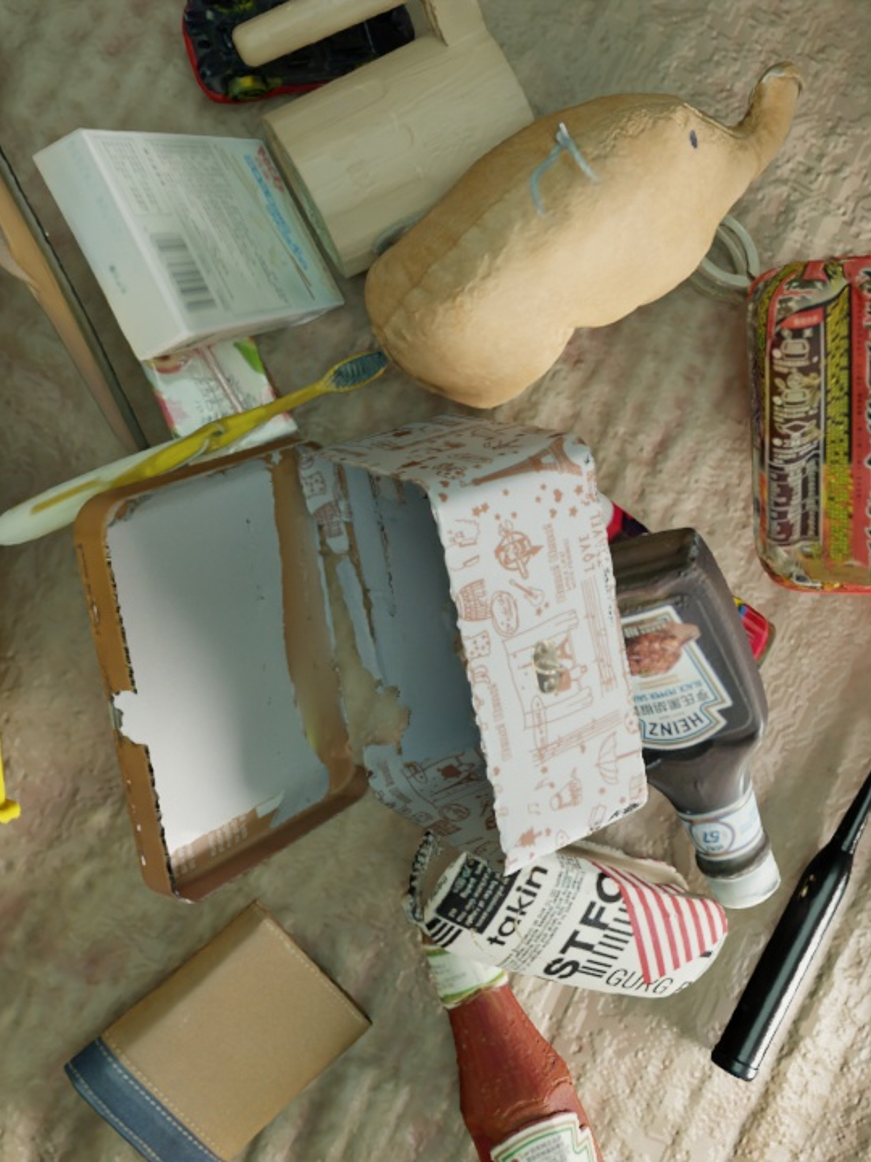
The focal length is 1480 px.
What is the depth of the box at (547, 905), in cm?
71.6
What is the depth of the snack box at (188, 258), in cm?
62.1
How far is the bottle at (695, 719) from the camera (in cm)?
70.3
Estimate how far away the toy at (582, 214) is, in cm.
65.2
